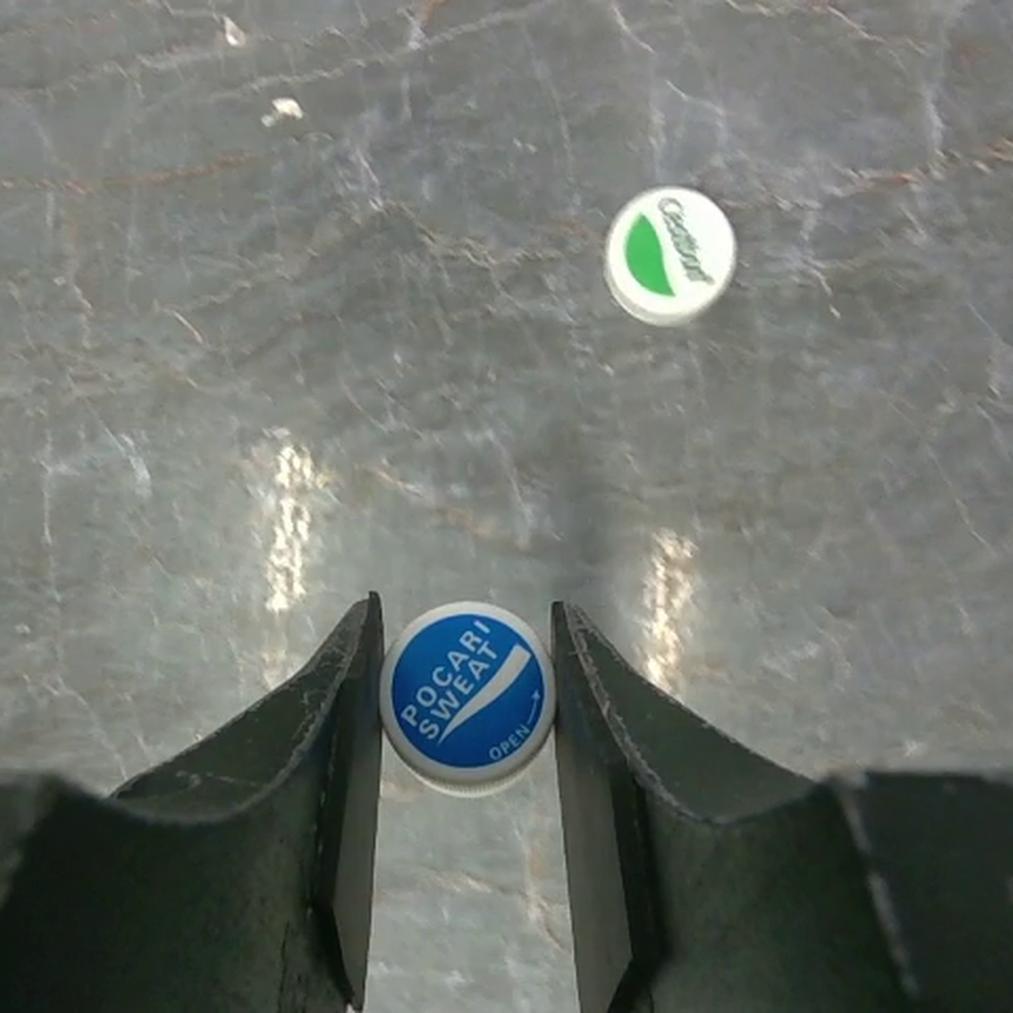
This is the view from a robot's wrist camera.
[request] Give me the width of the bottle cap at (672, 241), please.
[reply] Approx. 3.1 centimeters
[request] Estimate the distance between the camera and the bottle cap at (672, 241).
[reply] Approx. 20.4 centimeters
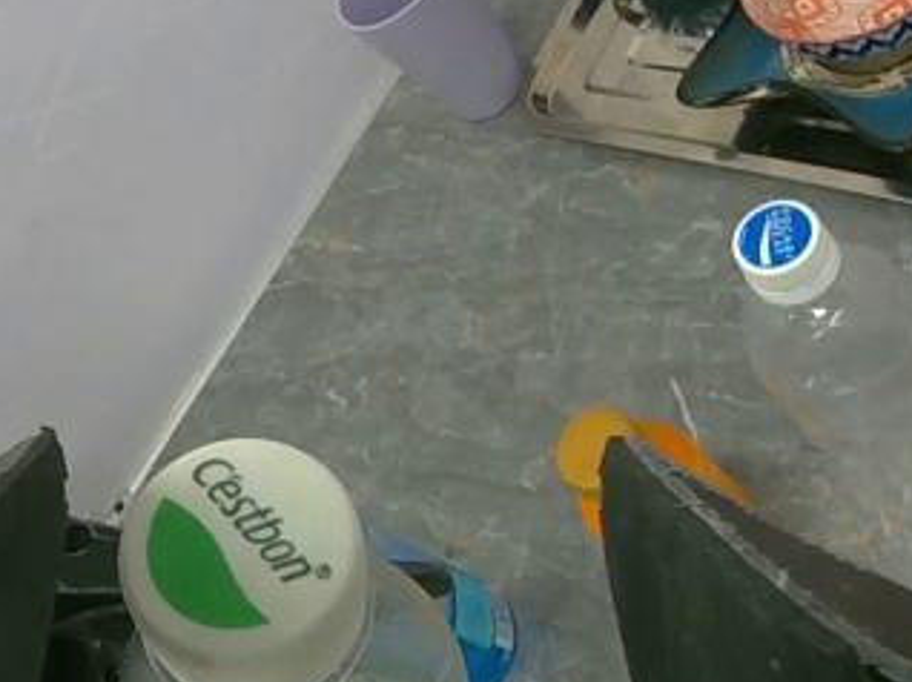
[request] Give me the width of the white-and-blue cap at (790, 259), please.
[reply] Approx. 3.0 centimeters
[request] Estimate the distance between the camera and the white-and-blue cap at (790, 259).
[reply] Approx. 36.9 centimeters
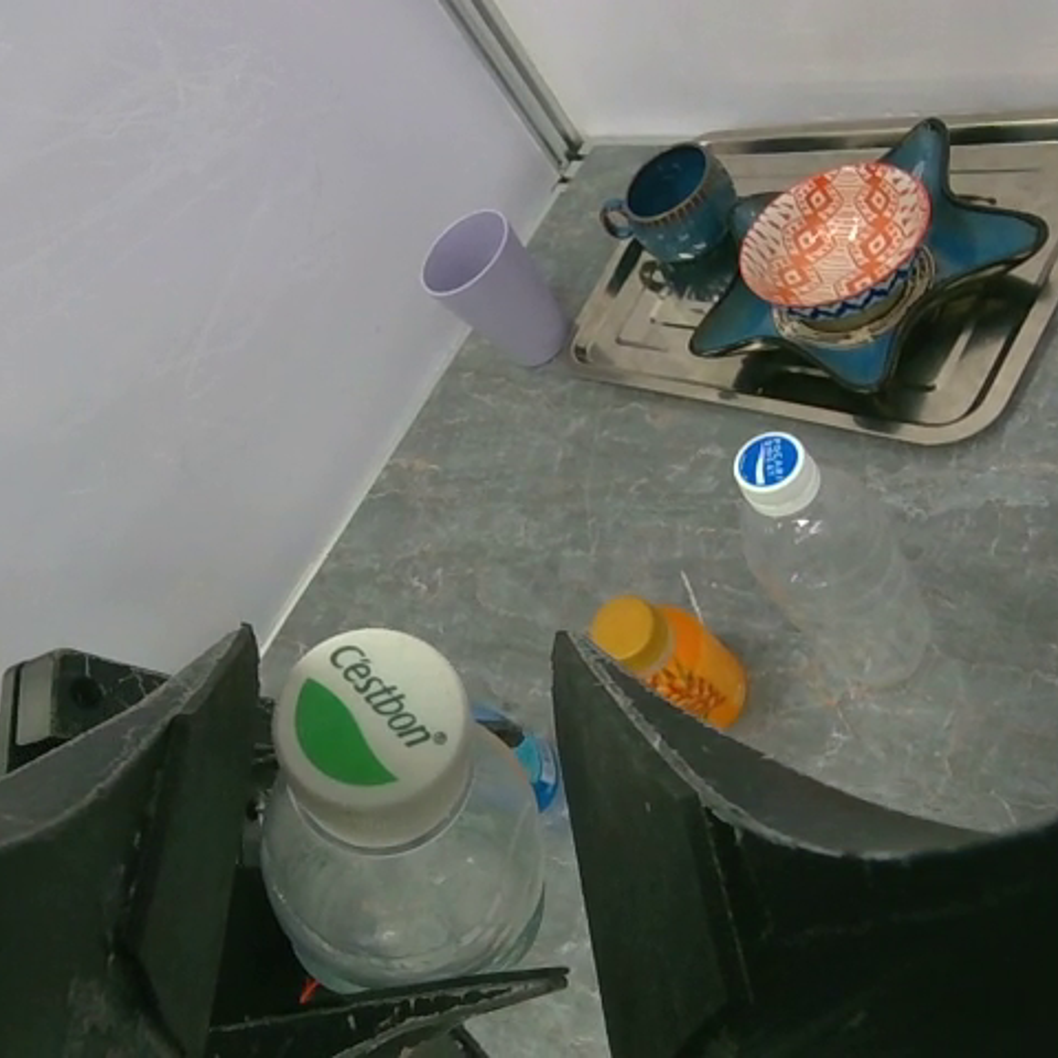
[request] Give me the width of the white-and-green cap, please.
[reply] Approx. 3.2 centimeters
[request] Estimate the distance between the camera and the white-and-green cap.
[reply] Approx. 14.2 centimeters
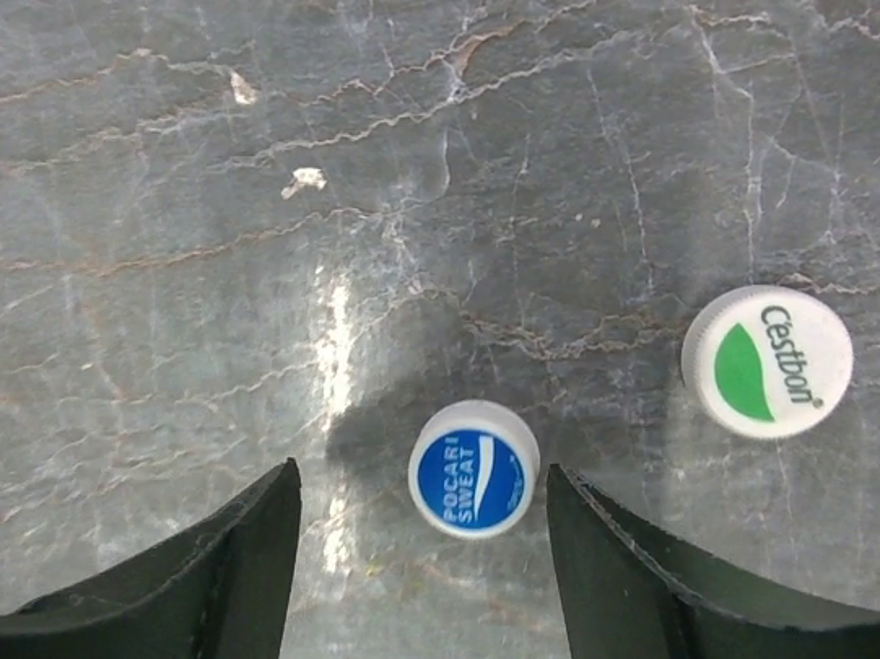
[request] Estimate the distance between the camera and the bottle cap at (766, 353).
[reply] Approx. 13.0 centimeters
